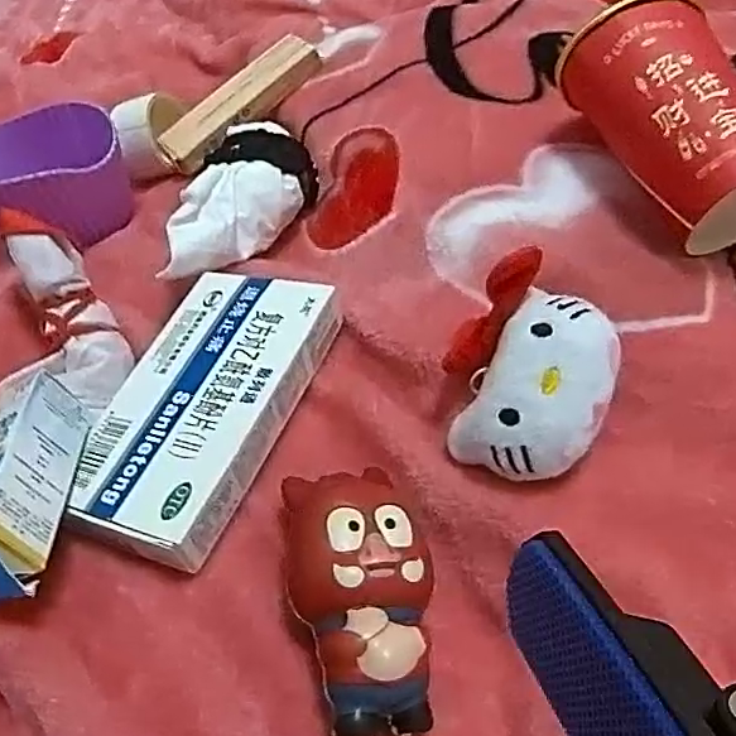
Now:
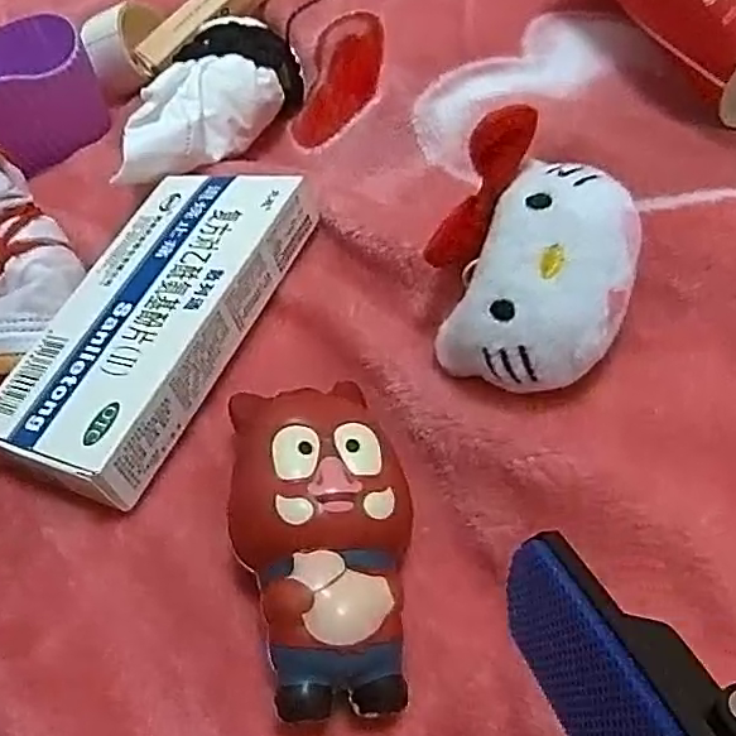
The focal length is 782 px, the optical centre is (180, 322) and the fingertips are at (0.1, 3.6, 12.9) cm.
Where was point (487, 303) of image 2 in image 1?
[496, 410]
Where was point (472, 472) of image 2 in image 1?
[478, 541]
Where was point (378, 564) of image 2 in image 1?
[412, 618]
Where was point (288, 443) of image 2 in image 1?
[339, 522]
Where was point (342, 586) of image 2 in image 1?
[387, 635]
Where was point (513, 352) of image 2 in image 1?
[516, 450]
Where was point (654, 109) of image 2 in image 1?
[631, 239]
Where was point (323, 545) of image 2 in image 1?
[370, 603]
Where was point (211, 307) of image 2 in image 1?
[265, 402]
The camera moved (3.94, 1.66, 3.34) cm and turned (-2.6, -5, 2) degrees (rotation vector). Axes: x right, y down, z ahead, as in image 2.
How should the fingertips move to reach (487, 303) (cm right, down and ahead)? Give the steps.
Match in image 1: (496, 410)
Lens distortion: too large to triangulate
Depth ≈ 16.9 cm
Right of the camera ≈ 7.0 cm
Down from the camera ≈ -0.4 cm
Offset = (right, down, depth) − fingertips = (7.0, -0.4, 16.9) − (0.1, 3.6, 12.9) = (6.9, -4.0, 4.0) cm
Between the fingers? no
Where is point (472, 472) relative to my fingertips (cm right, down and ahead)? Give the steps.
Match in image 1: (478, 541)
Lens distortion: too large to triangulate
Depth ≈ 17.2 cm
Right of the camera ≈ 6.9 cm
Down from the camera ≈ 3.5 cm
Offset = (right, down, depth) − fingertips = (6.9, 3.5, 17.2) − (0.1, 3.6, 12.9) = (6.8, -0.1, 4.3) cm
Between the fingers? no
